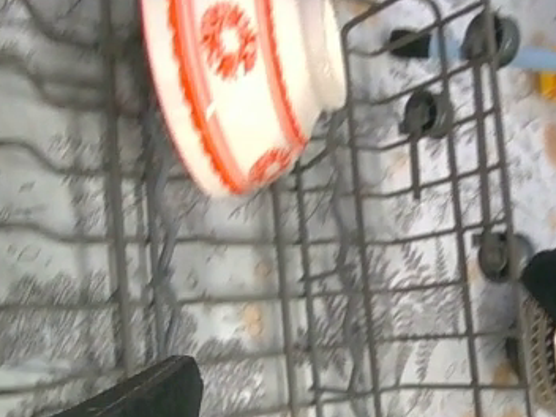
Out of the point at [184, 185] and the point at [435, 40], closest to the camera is the point at [184, 185].
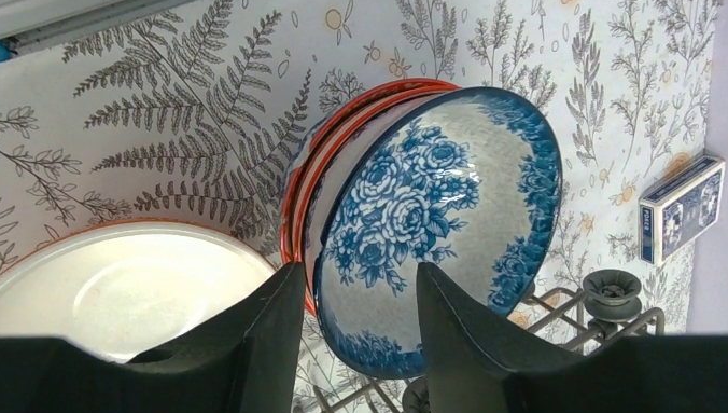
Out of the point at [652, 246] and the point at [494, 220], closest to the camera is the point at [494, 220].
